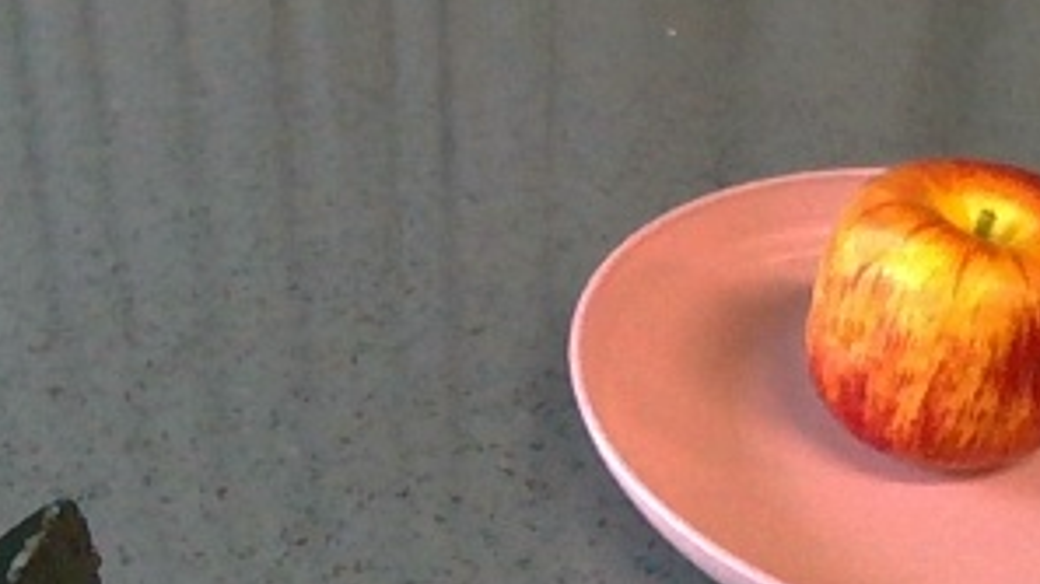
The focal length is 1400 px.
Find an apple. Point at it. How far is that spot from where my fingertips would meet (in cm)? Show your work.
Where the fingertips would meet: pixel (657, 520), depth ≈ 10.2 cm
Apple: pixel (968, 278), depth ≈ 30.0 cm
Forward = object depth − fingertip depth = 30.0 − 10.2 = 19.8 cm
Right of the fingertips ≈ 8.4 cm
Down from the fingertips ≈ -1.0 cm
Total distance = √(forward² + right² + down²) = √(19.8² + 8.4² + (-1.0)²) = 21.5 cm
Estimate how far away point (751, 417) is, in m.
0.354
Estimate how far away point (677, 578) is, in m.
0.308
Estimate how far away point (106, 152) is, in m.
0.494
